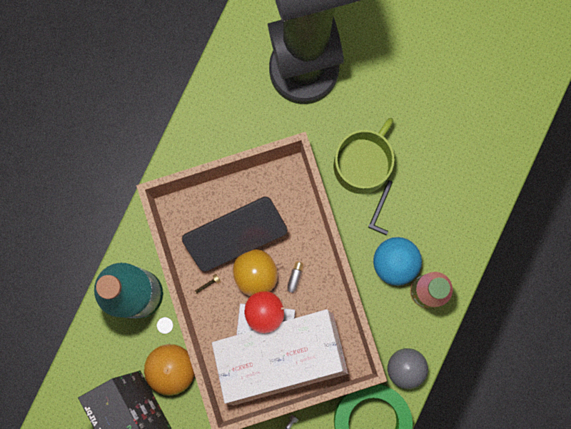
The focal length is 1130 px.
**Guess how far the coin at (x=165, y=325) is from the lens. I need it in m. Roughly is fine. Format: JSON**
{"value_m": 1.7}

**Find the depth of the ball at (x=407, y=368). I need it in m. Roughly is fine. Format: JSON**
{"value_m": 1.7}

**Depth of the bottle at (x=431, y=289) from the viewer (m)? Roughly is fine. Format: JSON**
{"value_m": 1.6}

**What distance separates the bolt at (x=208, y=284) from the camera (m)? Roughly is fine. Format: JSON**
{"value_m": 1.7}

